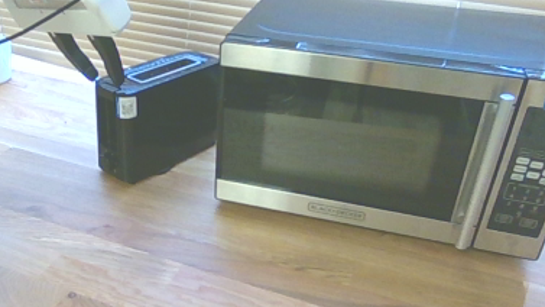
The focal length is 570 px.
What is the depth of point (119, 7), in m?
0.670
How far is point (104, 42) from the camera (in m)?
0.730
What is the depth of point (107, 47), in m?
0.737
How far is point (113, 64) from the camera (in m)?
0.758
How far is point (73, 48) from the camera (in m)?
0.789
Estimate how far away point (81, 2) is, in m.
0.673
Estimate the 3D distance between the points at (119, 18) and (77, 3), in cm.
5.5
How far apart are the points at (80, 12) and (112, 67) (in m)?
0.096
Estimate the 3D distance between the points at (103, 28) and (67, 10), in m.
0.054
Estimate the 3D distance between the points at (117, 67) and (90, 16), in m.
0.100
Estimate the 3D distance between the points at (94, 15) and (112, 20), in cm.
2.5
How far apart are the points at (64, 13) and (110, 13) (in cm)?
8.0
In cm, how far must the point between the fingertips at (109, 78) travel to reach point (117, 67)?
5.0
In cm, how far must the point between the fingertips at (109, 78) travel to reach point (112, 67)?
5.4
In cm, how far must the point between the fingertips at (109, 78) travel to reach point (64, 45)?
7.6
